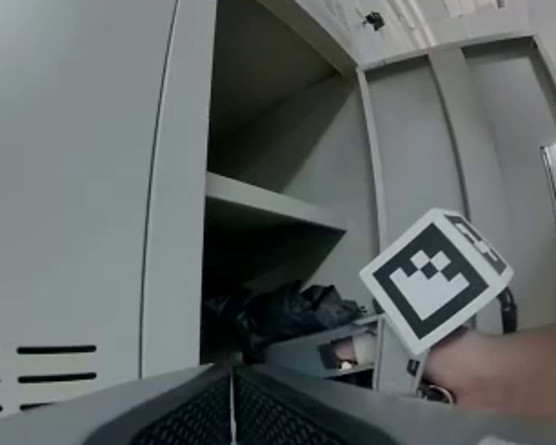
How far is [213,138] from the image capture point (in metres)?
0.608

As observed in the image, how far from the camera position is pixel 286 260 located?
0.434 m

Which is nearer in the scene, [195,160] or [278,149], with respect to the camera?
[195,160]

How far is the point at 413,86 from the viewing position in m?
0.337

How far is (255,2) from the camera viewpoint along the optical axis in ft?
0.842

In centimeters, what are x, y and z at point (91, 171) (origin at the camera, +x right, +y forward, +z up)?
(-7.4, 9.4, 2.1)

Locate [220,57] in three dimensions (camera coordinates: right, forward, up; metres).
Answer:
(-0.073, 0.345, 0.232)

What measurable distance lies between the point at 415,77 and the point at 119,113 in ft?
1.231

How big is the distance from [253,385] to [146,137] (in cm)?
11.5

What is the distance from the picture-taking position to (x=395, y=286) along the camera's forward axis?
166mm

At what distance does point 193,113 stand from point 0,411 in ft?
0.523

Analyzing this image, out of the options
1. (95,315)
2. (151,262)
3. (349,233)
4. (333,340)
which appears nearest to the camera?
(95,315)

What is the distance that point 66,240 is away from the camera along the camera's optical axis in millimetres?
84

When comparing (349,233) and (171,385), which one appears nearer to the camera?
(171,385)

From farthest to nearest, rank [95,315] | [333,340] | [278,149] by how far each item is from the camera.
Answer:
[278,149] → [333,340] → [95,315]

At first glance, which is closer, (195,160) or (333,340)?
(195,160)

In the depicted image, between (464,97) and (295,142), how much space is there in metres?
0.257

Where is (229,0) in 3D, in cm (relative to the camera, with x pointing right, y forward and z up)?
(-4.4, 25.0, 24.2)

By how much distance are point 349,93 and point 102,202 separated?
39.1cm

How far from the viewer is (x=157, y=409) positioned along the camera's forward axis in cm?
6.2

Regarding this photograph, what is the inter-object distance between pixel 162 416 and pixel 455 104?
15.74 inches

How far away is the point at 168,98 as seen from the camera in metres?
0.127

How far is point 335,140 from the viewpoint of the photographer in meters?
0.405
